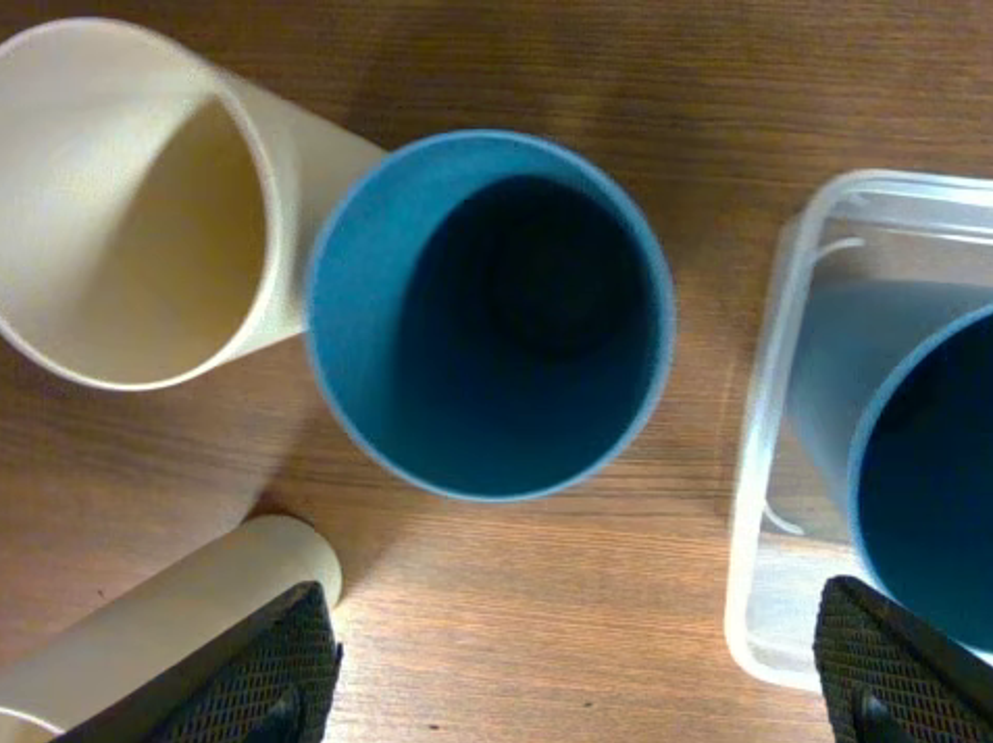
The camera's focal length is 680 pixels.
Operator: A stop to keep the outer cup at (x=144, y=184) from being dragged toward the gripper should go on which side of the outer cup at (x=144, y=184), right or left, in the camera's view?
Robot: right
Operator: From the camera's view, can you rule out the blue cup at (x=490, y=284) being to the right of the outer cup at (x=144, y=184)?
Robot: no
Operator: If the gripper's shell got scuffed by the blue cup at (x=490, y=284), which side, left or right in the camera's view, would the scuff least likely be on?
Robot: right
